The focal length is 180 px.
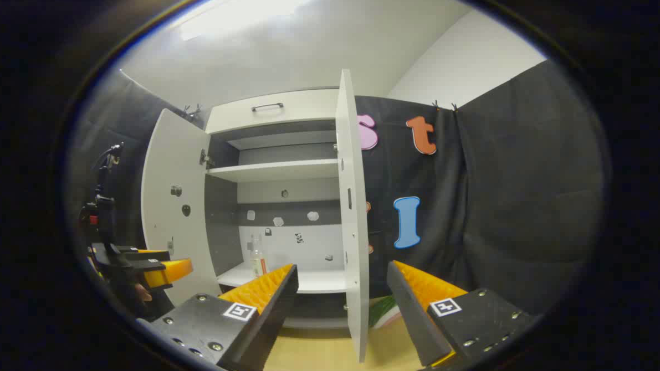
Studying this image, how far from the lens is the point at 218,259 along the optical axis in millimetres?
518

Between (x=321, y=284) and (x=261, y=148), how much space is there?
0.713m

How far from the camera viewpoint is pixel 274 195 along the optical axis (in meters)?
0.781

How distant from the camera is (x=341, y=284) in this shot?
0.552 meters

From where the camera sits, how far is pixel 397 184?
86.2cm

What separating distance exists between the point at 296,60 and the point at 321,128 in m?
1.713

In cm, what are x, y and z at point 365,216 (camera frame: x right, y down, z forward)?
(4.9, 4.9, 23.9)

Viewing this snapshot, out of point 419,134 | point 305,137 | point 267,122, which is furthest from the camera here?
point 419,134

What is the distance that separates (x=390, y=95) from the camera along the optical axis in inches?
83.04

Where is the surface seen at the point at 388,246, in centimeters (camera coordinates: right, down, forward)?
(29.9, 35.6, 82.3)

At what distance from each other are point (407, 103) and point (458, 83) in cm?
60.8

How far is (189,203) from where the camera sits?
1.330ft

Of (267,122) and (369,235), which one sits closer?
(267,122)

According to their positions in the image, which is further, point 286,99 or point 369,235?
point 369,235

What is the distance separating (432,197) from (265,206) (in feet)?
2.849

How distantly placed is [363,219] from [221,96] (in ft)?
8.878

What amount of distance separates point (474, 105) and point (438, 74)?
702 millimetres

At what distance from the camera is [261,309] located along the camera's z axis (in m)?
0.071

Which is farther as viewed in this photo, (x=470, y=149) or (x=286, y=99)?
(x=470, y=149)

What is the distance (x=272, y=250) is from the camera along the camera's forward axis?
2.458ft

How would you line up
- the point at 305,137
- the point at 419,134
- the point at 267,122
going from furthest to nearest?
the point at 419,134
the point at 305,137
the point at 267,122

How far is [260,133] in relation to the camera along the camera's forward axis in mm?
596

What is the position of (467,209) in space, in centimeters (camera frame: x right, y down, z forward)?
(82.9, 15.3, 82.6)
